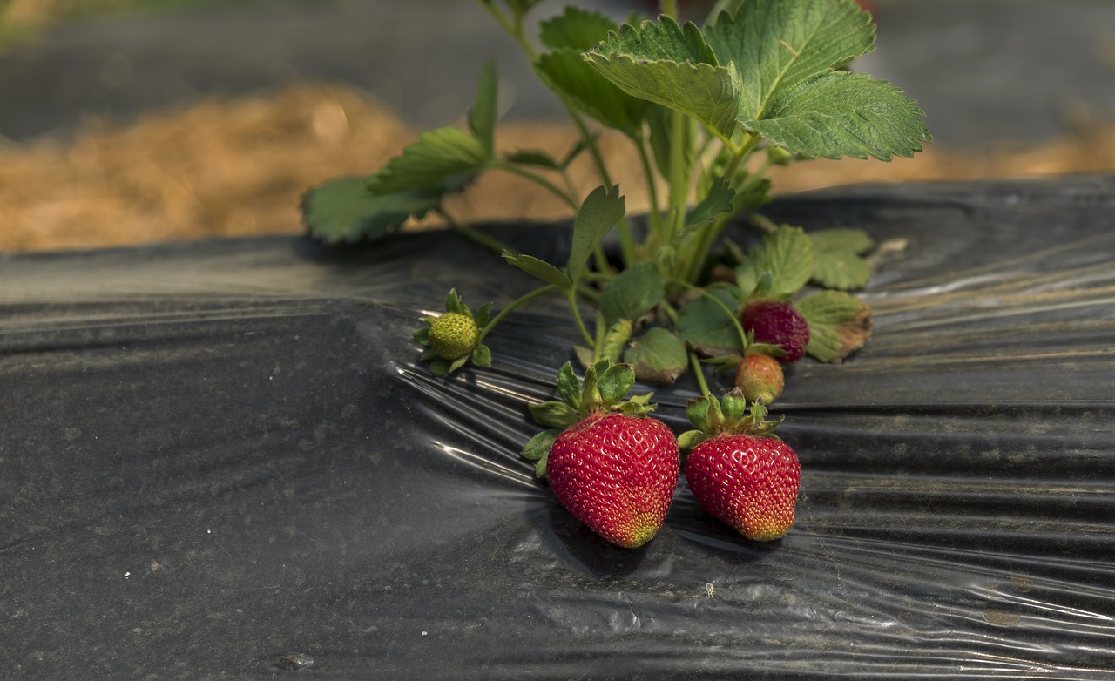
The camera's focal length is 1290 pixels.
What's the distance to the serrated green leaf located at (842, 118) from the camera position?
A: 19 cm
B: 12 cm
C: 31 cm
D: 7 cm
C
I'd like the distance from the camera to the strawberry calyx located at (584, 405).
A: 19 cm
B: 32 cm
B
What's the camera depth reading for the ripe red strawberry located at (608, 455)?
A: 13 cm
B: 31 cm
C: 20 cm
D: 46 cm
B
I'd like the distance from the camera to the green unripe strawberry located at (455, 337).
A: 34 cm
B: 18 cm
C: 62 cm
A
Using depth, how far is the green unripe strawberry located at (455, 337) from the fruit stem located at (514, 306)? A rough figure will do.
2 cm.
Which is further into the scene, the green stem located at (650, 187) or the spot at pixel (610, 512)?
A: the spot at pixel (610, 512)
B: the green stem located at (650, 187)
B
